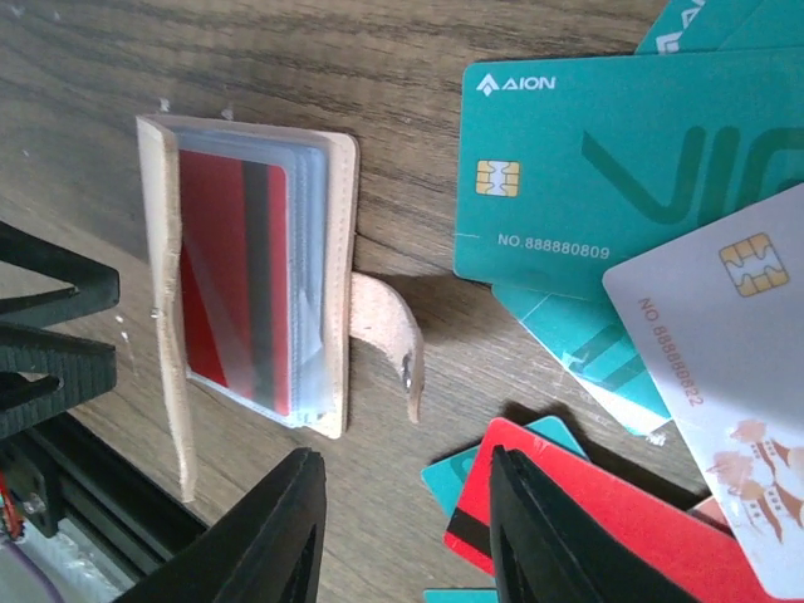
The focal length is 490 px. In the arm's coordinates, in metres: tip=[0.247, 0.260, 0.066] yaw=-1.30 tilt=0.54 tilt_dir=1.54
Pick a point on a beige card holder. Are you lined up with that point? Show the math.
Beige card holder: pixel (364, 308)
Where the gripper would land: (501, 377)
Gap right in the picture: about -0.045 m
Gap up in the picture: about 0.014 m
Picture right, in the arm's axes = (cos(yaw), sin(yaw)) = (cos(-1.30), sin(-1.30)) = (0.267, -0.964)
Picture up, in the arm's axes = (-sin(yaw), cos(yaw)) = (0.964, 0.267)
Move = gap right * picture right + gap up * picture up = -0.045 * (0.267, -0.964) + 0.014 * (0.964, 0.267) = (0.001, 0.047) m
New position = tip + move = (0.247, 0.260) + (0.001, 0.047) = (0.248, 0.307) m
Length of the move = sqrt(0.001^2 + 0.047^2) = 0.047 m
Lined up (within 0.02 m)? 0.047 >= 0.02, so no
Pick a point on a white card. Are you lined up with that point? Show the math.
White card: pixel (710, 304)
Where the gripper would land: (501, 377)
Gap right in the picture: about 0.047 m
Gap up in the picture: about 0.030 m
Picture right, in the arm's axes = (cos(yaw), sin(yaw)) = (cos(-1.30), sin(-1.30)) = (0.267, -0.964)
Picture up, in the arm's axes = (-sin(yaw), cos(yaw)) = (0.964, 0.267)
Move = gap right * picture right + gap up * picture up = 0.047 * (0.267, -0.964) + 0.030 * (0.964, 0.267) = (0.041, -0.037) m
New position = tip + move = (0.247, 0.260) + (0.041, -0.037) = (0.288, 0.223) m
Length of the move = sqrt(0.041^2 + (-0.037)^2) = 0.055 m
Lined up (within 0.02 m)? 0.055 >= 0.02, so no
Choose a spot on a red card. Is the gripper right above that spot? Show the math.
Red card: pixel (696, 555)
Where the gripper would land: (501, 377)
Gap right in the picture: about 0.053 m
Gap up in the picture: about -0.034 m
Picture right, in the arm's axes = (cos(yaw), sin(yaw)) = (cos(-1.30), sin(-1.30)) = (0.267, -0.964)
Picture up, in the arm's axes = (-sin(yaw), cos(yaw)) = (0.964, 0.267)
Move = gap right * picture right + gap up * picture up = 0.053 * (0.267, -0.964) + (-0.034) * (0.964, 0.267) = (-0.019, -0.060) m
New position = tip + move = (0.247, 0.260) + (-0.019, -0.060) = (0.228, 0.200) m
Length of the move = sqrt((-0.019)^2 + (-0.060)^2) = 0.063 m
Lined up (within 0.02 m)? 0.063 >= 0.02, so no
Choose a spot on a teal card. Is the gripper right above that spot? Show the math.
Teal card: pixel (593, 162)
Where the gripper would land: (501, 377)
Gap right in the picture: about 0.019 m
Gap up in the picture: about 0.059 m
Picture right, in the arm's axes = (cos(yaw), sin(yaw)) = (cos(-1.30), sin(-1.30)) = (0.267, -0.964)
Picture up, in the arm's axes = (-sin(yaw), cos(yaw)) = (0.964, 0.267)
Move = gap right * picture right + gap up * picture up = 0.019 * (0.267, -0.964) + 0.059 * (0.964, 0.267) = (0.062, -0.003) m
New position = tip + move = (0.247, 0.260) + (0.062, -0.003) = (0.309, 0.257) m
Length of the move = sqrt(0.062^2 + (-0.003)^2) = 0.062 m
Lined up (within 0.02 m)? 0.062 >= 0.02, so no
